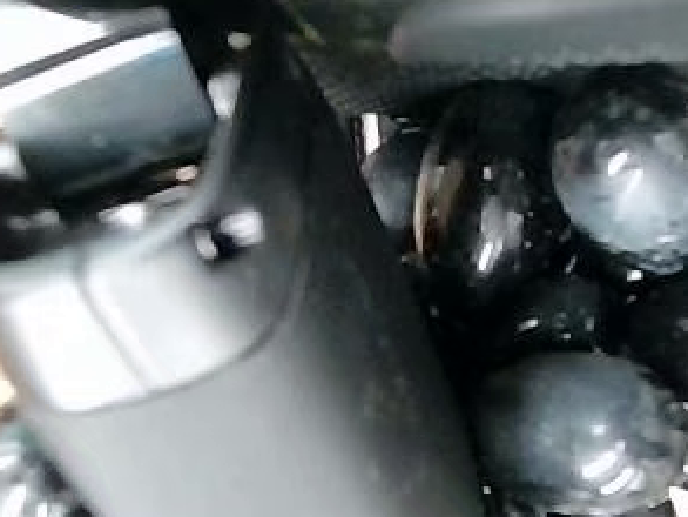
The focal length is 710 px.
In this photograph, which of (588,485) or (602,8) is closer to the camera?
(602,8)

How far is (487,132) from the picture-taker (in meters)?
0.08

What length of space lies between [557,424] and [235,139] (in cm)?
4.6

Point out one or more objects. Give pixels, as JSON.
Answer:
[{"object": "black grapes", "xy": [677, 294]}]

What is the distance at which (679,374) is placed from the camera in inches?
3.00

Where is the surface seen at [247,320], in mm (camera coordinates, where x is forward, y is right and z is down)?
(54, -7, 5)

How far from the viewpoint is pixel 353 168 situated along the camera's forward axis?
0.07 metres

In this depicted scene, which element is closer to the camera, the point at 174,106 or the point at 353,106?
the point at 174,106

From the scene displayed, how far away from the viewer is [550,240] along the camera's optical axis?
8.0cm

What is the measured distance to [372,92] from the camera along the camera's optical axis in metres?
0.08

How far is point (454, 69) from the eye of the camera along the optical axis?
71mm

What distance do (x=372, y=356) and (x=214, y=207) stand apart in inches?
0.78

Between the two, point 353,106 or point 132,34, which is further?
point 353,106

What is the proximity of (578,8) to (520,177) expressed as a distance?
0.092 ft

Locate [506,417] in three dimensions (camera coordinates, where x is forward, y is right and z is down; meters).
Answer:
(0.078, 0.018, 0.018)

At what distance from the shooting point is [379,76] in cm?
7.4

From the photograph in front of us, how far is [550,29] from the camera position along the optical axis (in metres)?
0.06
